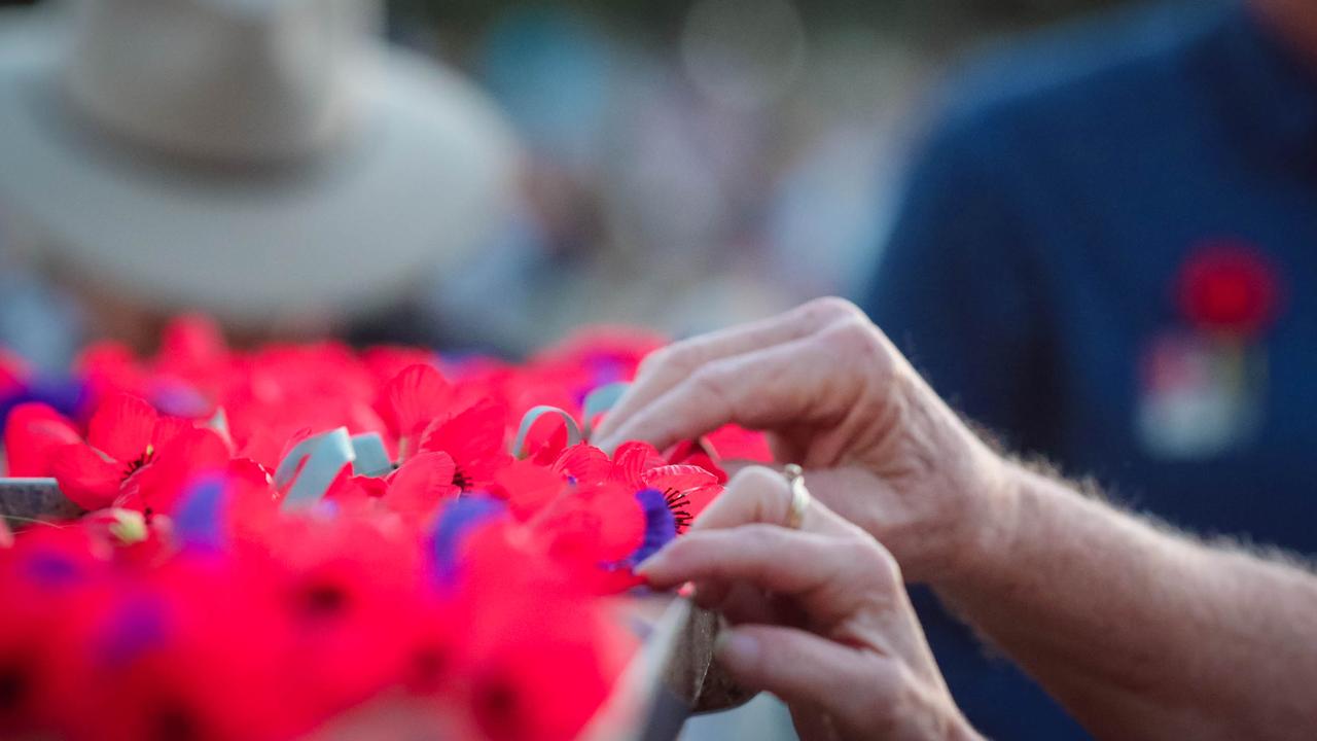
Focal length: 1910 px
What's the biggest dimension of the badge on shirt near (1209, 355) in cm? Roughly is fine.
11 cm
I'd like to know the width of the badge on shirt near (1209, 355). (in cm) Roughly is fine.
6 cm
Could you check which is nearer to the camera, the red poppy flower near (135, 456) or the badge on shirt near (1209, 355)?
The red poppy flower
